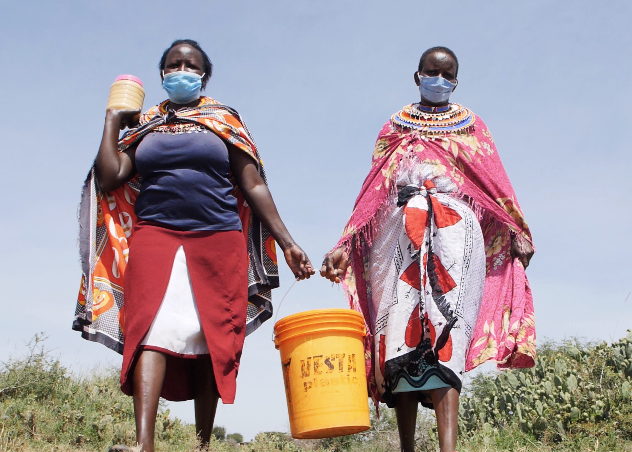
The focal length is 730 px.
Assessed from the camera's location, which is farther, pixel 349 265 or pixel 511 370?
pixel 511 370

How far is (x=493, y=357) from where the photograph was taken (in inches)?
191

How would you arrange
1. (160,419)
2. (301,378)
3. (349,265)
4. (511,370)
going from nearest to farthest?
1. (301,378)
2. (349,265)
3. (160,419)
4. (511,370)

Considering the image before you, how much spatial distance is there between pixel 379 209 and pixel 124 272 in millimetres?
1751

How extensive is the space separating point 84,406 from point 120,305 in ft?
7.07

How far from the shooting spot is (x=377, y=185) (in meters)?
5.04

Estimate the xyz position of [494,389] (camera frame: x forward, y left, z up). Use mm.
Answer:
(6844, -1664, -1525)

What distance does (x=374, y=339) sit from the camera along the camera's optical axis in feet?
16.0

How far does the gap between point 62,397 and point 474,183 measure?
3.99 meters

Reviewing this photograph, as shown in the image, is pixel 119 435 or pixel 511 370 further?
pixel 511 370

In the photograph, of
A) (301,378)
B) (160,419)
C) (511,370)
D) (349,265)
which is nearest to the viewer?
(301,378)

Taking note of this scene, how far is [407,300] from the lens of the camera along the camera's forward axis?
4.63 meters

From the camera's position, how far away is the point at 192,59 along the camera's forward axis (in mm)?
4836

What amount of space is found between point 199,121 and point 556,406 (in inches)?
136

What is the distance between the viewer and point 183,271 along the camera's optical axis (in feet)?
14.2

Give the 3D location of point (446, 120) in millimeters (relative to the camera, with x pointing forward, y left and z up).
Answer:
(5211, -930, 751)

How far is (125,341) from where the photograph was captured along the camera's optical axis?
407 cm

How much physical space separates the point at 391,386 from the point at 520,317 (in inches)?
41.6

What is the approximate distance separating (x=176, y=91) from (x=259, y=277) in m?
1.32

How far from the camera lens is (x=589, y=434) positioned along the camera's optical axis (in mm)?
5188

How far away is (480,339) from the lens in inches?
196

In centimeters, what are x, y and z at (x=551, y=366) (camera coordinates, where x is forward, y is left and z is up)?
(725, -234, -139)

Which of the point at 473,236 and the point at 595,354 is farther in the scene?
the point at 595,354
